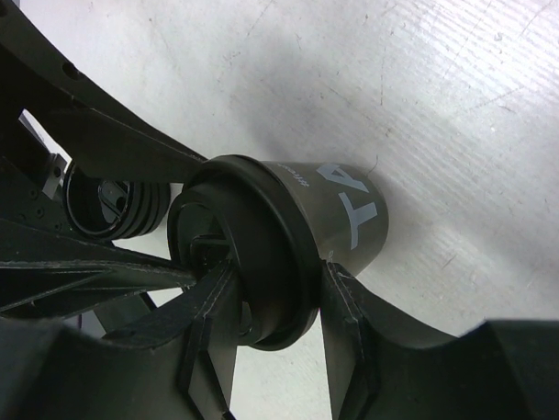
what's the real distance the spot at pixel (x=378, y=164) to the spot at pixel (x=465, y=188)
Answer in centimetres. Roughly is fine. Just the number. 5
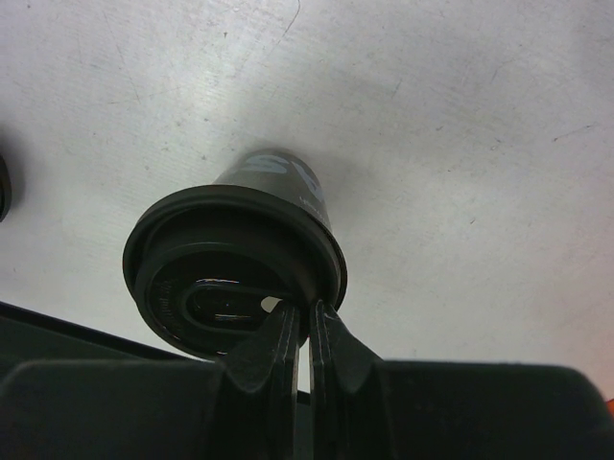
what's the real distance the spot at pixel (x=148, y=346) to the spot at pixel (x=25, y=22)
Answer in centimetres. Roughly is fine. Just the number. 26
